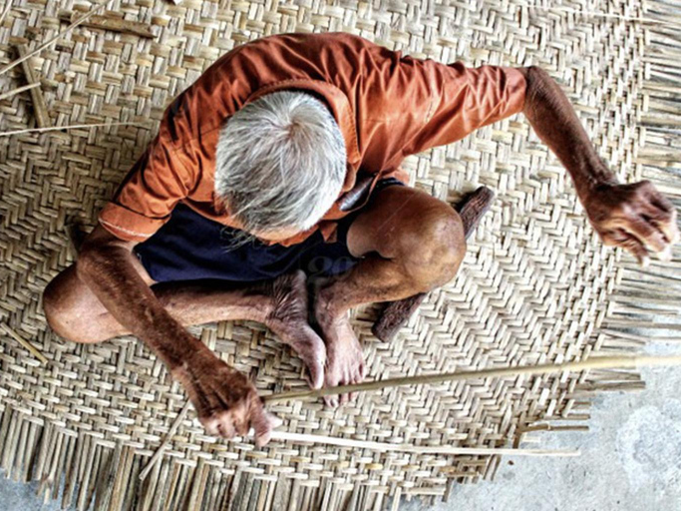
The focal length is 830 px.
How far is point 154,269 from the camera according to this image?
5.19ft

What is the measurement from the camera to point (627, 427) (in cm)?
202

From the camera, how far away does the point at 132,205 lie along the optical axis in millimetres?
1339

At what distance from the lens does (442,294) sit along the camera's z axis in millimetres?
1757

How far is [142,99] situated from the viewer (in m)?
1.73

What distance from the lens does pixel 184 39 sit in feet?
5.75

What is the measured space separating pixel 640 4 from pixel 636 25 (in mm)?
51

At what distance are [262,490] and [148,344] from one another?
1.99 ft

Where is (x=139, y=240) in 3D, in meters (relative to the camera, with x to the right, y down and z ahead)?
(-0.34, -0.03, 1.38)

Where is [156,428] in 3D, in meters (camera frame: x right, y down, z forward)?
(-0.38, 0.36, 1.72)

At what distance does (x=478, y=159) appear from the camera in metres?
1.79

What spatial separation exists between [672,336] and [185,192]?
1.16m

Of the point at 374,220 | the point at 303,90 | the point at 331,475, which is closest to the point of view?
the point at 303,90

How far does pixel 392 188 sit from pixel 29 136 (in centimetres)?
78

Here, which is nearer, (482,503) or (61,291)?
(61,291)

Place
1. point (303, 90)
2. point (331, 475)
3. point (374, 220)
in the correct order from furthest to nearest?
point (331, 475)
point (374, 220)
point (303, 90)

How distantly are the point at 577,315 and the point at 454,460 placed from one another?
413 millimetres

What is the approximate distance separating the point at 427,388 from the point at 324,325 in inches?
10.4

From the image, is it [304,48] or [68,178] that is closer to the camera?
[304,48]

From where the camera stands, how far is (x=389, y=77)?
1.32 m

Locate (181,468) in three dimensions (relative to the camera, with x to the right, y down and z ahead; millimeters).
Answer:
(-333, 447, 1739)

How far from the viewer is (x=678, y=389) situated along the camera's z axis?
205 cm

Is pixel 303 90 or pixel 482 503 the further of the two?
pixel 482 503
